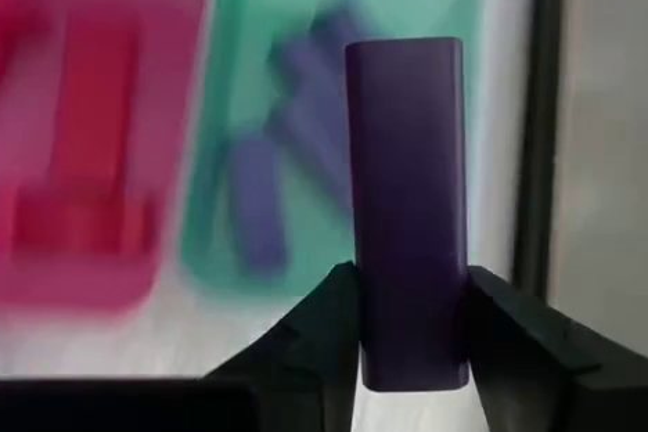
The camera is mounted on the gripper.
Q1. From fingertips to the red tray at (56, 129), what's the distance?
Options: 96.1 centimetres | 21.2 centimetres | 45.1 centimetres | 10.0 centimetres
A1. 21.2 centimetres

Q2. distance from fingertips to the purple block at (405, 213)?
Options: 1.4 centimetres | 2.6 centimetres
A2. 2.6 centimetres

